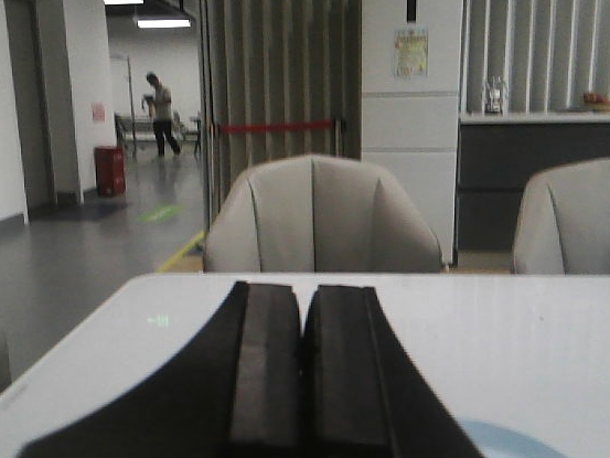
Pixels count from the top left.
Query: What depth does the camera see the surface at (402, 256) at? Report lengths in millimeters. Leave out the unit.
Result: 1116
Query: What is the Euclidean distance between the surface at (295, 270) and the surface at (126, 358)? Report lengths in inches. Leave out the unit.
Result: 22.1
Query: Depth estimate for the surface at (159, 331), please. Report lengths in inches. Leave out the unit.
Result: 28.4
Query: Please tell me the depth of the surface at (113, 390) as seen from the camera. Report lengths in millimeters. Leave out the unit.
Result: 580
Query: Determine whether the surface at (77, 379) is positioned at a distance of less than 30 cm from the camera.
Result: no
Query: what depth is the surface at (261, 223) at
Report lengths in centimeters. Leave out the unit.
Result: 115.3
